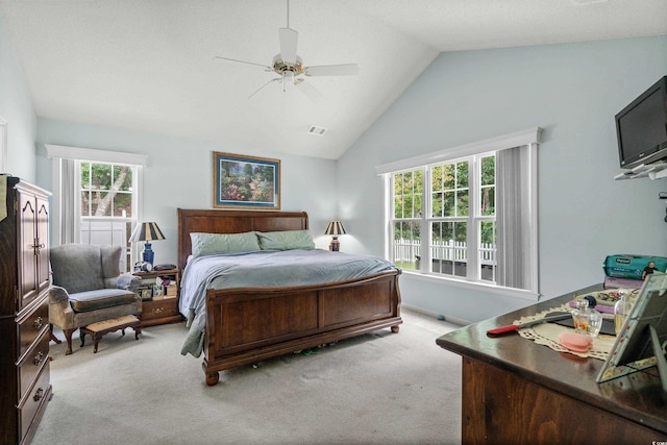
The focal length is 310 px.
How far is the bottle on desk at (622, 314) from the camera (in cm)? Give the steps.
Opposite edges: (630, 293), (614, 332)
Actual size ≈ 16.1 cm
Apparent size = √((630 - 614)² + (332 - 293)²) = 42 px
Depth = focal length · actual size / apparent size = 310 · 16.1 / 42 = 118.8 cm
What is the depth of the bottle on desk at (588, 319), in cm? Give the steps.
Opposite edges: (591, 295), (591, 337)
Actual size ≈ 15.6 cm
Apparent size = 337 - 295 = 42 px
Depth = focal length · actual size / apparent size = 310 · 15.6 / 42 = 115.1 cm
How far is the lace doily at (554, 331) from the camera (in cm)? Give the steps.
Opposite edges: (522, 317), (610, 351)
Actual size ≈ 34.5 cm
Apparent size = √((610 - 522)² + (351 - 317)²) = 94 px
Depth = focal length · actual size / apparent size = 310 · 34.5 / 94 = 113.8 cm
